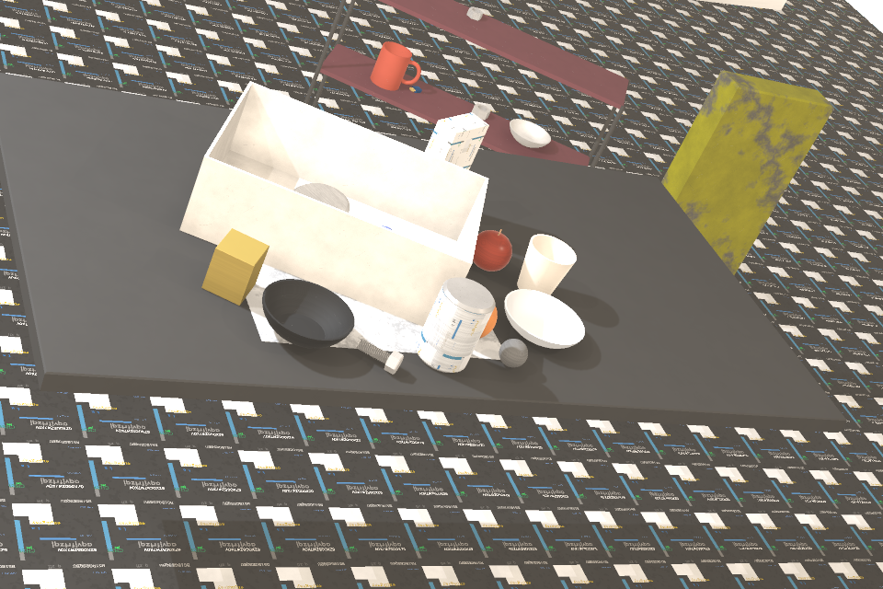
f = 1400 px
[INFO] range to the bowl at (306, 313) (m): 1.8
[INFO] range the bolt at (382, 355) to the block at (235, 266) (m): 0.2
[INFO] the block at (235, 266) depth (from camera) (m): 1.8
